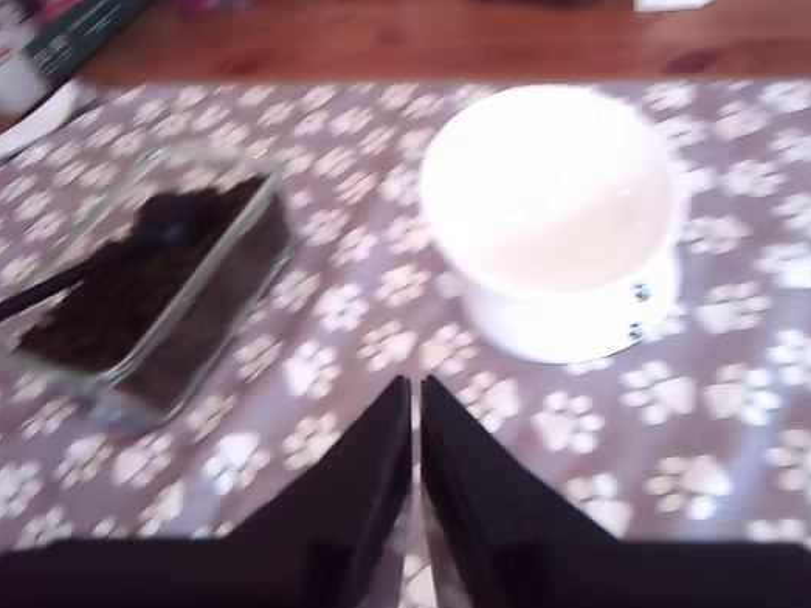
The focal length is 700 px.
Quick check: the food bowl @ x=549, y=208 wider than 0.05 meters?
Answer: yes
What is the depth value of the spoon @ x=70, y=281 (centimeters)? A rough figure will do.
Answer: ~42 centimeters
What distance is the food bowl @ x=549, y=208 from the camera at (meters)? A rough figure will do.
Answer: ~0.39 meters
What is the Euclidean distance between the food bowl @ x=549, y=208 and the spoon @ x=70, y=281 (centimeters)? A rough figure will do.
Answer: ~29 centimeters
